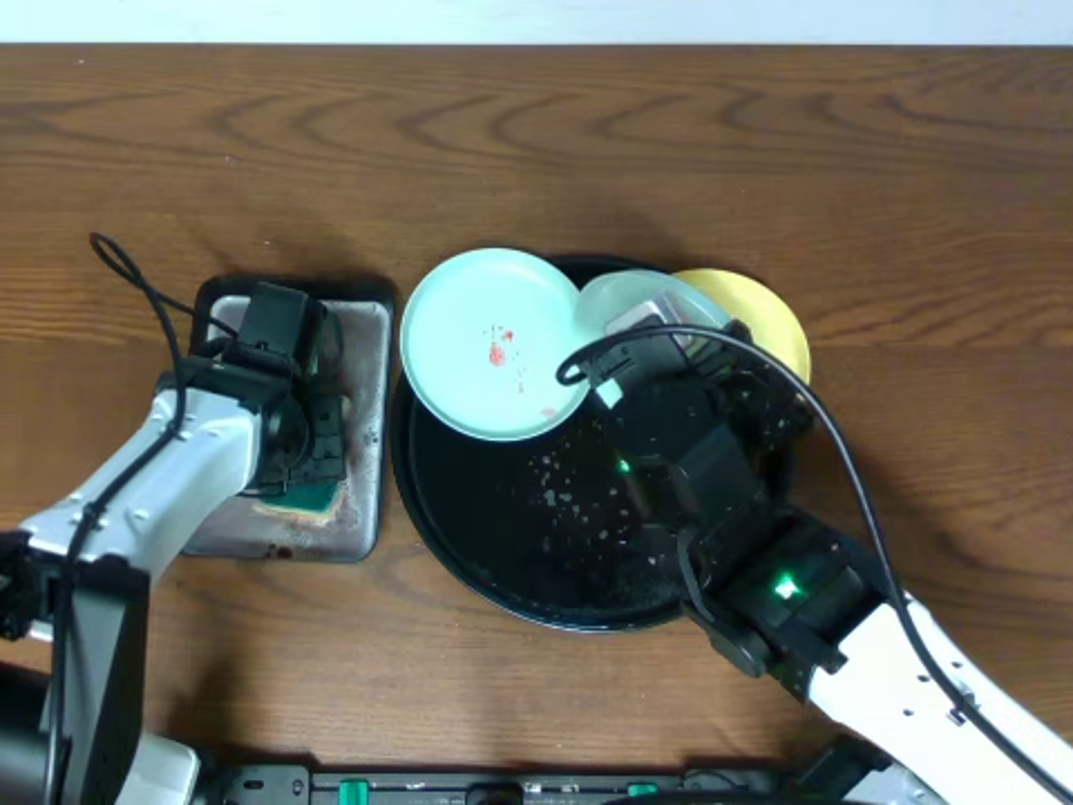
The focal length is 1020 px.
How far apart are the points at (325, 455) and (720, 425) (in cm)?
37.1
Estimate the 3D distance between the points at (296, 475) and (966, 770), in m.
0.506
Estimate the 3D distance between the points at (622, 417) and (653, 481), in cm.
4.0
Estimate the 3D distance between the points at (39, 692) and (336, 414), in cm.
38.8
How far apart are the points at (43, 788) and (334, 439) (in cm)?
40.7
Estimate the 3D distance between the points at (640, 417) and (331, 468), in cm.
32.4
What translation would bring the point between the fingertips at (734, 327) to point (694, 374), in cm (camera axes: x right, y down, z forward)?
-4.5, 3.5, -6.6
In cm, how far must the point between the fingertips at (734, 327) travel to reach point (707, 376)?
9.8
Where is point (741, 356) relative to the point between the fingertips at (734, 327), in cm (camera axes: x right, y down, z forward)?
-2.5, 2.5, -9.5
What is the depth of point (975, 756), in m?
0.460
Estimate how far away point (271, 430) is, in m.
0.646
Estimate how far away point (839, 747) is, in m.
0.709
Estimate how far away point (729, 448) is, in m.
0.520
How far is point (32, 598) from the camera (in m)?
0.478
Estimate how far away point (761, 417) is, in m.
0.635
